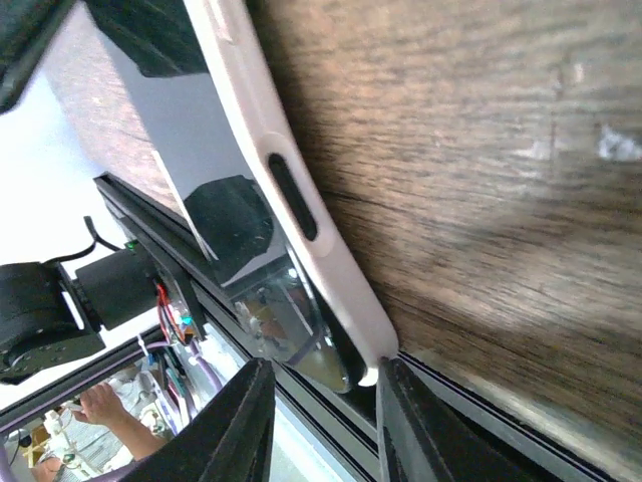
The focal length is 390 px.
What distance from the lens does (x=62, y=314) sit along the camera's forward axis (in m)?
0.30

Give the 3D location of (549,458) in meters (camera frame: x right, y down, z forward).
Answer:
(0.045, 0.042, 0.076)

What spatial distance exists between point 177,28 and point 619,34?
78 mm

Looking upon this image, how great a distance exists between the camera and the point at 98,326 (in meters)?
0.33

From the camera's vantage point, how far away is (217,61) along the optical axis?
0.07 meters

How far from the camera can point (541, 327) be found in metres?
0.06

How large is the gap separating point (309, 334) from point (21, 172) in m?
0.61

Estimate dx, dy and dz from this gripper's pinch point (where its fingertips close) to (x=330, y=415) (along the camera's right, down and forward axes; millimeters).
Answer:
(3, 39, 70)

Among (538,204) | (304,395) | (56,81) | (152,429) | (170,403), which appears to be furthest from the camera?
(152,429)

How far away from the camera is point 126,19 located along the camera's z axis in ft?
0.32

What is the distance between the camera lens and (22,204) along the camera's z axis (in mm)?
549

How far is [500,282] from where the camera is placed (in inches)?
2.59

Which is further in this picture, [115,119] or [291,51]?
[115,119]

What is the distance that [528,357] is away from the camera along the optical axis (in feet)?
0.22

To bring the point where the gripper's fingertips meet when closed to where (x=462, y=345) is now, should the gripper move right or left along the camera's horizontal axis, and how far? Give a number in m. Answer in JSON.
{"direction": "right", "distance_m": 0.028}

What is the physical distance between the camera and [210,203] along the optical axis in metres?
0.11

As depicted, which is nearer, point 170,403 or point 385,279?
point 385,279

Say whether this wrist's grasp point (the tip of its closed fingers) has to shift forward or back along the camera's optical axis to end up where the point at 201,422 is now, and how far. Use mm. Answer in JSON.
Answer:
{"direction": "back", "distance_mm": 33}

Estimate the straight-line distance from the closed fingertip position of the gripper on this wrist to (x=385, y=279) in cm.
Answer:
2.9

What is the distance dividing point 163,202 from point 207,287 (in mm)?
63

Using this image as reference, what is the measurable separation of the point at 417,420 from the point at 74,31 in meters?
0.29

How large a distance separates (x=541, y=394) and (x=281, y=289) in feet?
0.20

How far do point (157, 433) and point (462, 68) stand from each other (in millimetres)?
1417

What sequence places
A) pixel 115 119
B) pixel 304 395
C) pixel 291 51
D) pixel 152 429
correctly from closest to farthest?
pixel 291 51
pixel 304 395
pixel 115 119
pixel 152 429

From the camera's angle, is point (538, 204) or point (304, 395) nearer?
point (538, 204)

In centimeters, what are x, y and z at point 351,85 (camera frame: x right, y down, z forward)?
(0.6, -2.9, 7.3)

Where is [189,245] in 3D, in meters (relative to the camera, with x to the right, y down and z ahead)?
(-0.091, 0.003, 0.274)
